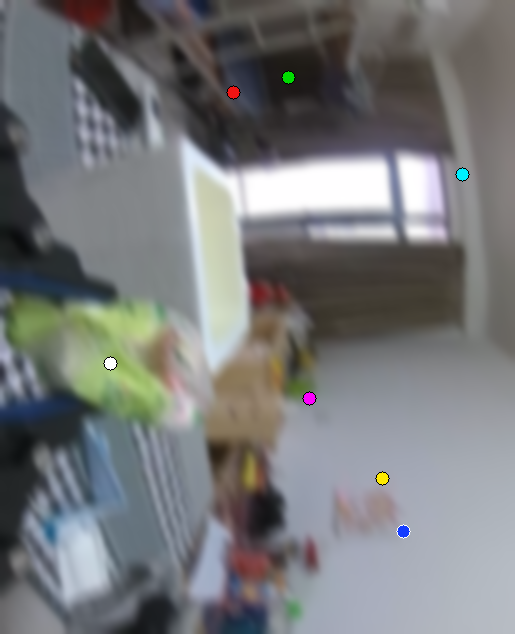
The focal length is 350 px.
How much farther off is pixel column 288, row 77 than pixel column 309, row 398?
Approximately 2.0 ft.

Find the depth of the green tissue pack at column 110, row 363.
Roughly 0.3 ft from the viewpoint.

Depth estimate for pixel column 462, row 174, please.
I'd estimate 10.6 ft.

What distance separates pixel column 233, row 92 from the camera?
Close to 8.4 ft.

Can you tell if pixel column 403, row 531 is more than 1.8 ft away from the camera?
Yes

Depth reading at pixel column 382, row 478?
It's roughly 5.2 ft from the lens.

